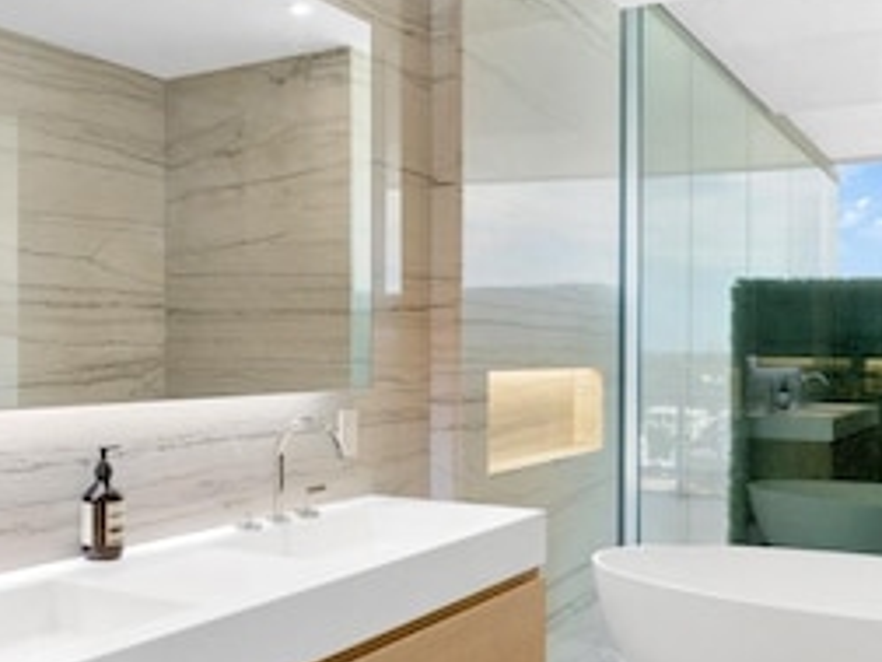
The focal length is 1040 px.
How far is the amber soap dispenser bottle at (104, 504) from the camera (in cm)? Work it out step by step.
Opposite edges: (101, 446), (101, 561)
Physical size ≈ 22.7 cm
Size in pixels = 561 − 446 = 115 px
Distance = focal length × physical size ÷ size in pixels = 1040 × 22.7 ÷ 115 = 205.3 cm
